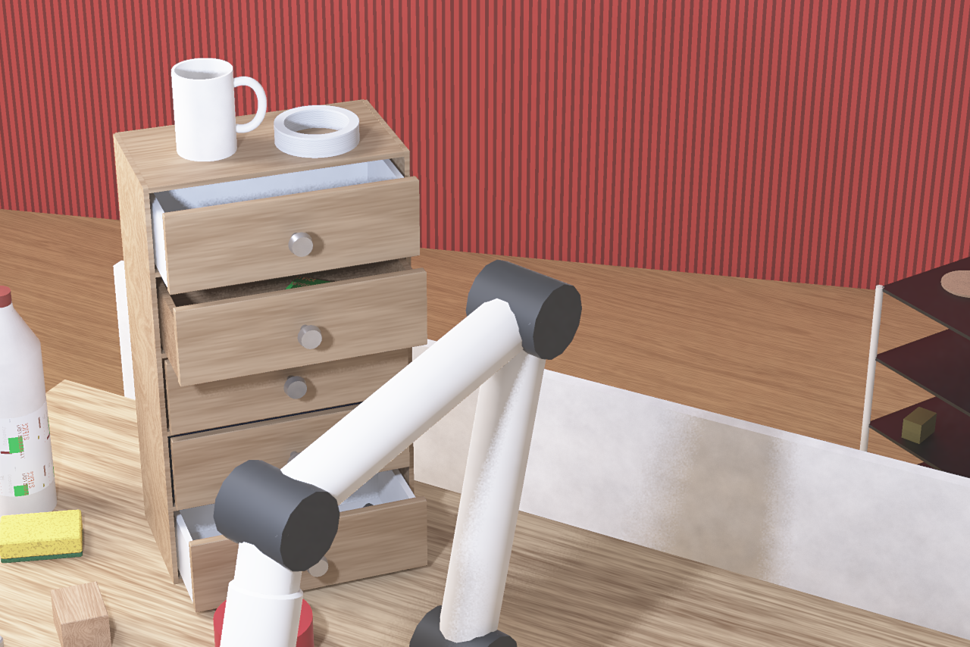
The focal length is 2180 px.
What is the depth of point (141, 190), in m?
2.43
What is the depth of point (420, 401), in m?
2.15
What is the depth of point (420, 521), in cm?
265.9
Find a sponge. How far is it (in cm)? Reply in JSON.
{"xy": [41, 536], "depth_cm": 270.5}
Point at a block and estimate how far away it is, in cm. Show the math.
Location: (80, 616)
Edges: (54, 623), (107, 613)
Size in the image = √((107 - 54)² + (623 - 613)²) = 54 px
Real size ≈ 6.1 cm
Depth = focal length × real size / size in the image = 2180 × 6.1 / 54 = 246.3 cm
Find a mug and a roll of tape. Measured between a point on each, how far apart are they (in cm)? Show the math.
Mug: at (209, 108), depth ≈ 245.5 cm
Roll of tape: at (318, 142), depth ≈ 248.5 cm
Offset in the image plane ≈ 12.6 cm
Depth offset = 248.5 - 245.5 = 3.0 cm
Straight-line distance = √(offset in the image plane² + depth offset²) = √(12.6² + 3.0²) = 13.0 cm
